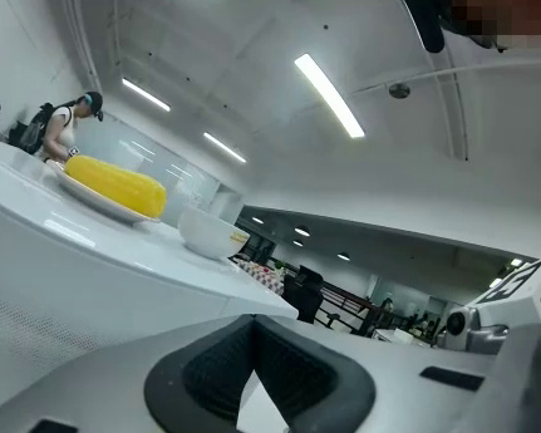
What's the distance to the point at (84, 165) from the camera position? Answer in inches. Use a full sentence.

The distance between the lens and the point at (84, 165) is 6.4 in.

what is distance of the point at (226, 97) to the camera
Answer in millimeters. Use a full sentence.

Along the camera's viewing axis, the point at (226, 97) is 3874 mm out.

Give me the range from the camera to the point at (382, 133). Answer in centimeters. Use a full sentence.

Along the camera's viewing axis, the point at (382, 133) is 298.8 cm out.

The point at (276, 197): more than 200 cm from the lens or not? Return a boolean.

true

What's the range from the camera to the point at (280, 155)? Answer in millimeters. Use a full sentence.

From the viewpoint of this photo, the point at (280, 155) is 5299 mm away.

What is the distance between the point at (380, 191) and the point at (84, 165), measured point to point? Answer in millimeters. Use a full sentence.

The distance of the point at (380, 191) from the point at (84, 165) is about 3612 mm.

